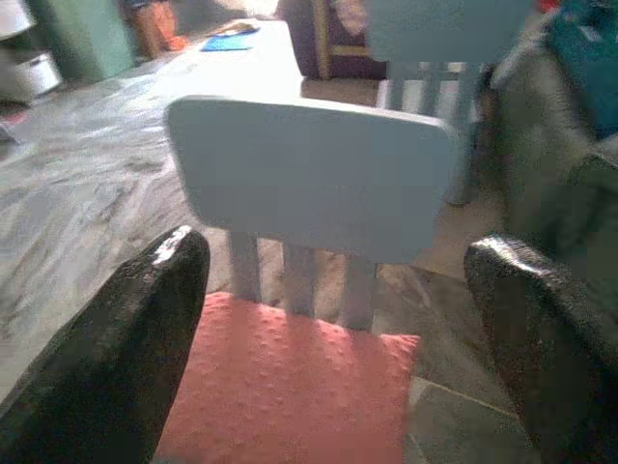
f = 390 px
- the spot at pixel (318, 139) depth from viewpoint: 46.1 cm
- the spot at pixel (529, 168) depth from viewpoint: 81.9 cm
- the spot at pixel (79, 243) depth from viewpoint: 128.9 cm
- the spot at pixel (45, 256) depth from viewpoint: 125.6 cm
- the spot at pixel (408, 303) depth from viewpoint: 102.4 cm
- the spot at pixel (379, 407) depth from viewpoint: 47.2 cm
